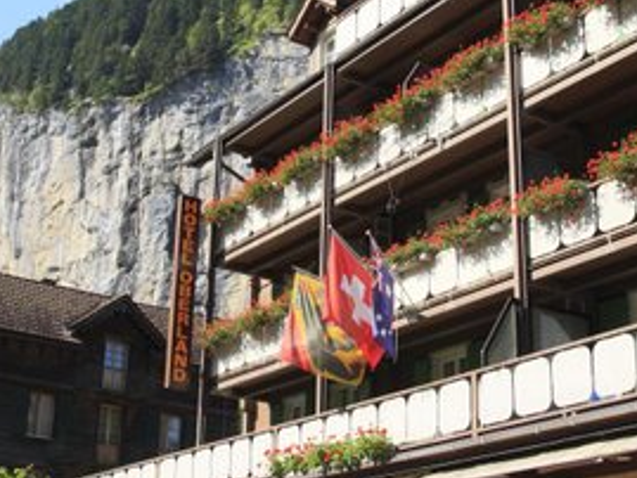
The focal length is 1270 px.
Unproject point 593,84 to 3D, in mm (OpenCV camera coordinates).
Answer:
(5159, -2917, 23754)

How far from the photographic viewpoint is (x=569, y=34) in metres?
24.3

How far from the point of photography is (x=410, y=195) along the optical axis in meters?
29.3

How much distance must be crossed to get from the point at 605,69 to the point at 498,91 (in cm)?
310

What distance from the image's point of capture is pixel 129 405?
2033 inches

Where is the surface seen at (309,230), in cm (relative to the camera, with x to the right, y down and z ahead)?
(-24, -22, 3180)

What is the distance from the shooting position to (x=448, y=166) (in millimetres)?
27873

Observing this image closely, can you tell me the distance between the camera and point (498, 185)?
27.6 m

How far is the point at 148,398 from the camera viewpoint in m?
52.0

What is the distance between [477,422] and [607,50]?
7228 mm

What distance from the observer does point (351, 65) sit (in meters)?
31.1

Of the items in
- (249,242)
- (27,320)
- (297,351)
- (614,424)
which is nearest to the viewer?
(614,424)

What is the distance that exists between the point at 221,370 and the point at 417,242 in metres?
8.55

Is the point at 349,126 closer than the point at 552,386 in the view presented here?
No

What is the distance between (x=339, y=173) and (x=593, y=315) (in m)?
8.24

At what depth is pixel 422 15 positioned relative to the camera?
28.6 m

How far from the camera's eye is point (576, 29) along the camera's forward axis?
949 inches

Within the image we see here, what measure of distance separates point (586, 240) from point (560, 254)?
615mm

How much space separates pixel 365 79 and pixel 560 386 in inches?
532

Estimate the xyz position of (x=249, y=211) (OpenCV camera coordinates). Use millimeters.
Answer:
(-1804, -730, 33470)

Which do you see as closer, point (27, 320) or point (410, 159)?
point (410, 159)

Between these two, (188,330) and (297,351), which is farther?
(188,330)

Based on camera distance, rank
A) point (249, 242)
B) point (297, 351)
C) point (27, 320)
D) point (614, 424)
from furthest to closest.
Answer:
point (27, 320) → point (249, 242) → point (297, 351) → point (614, 424)
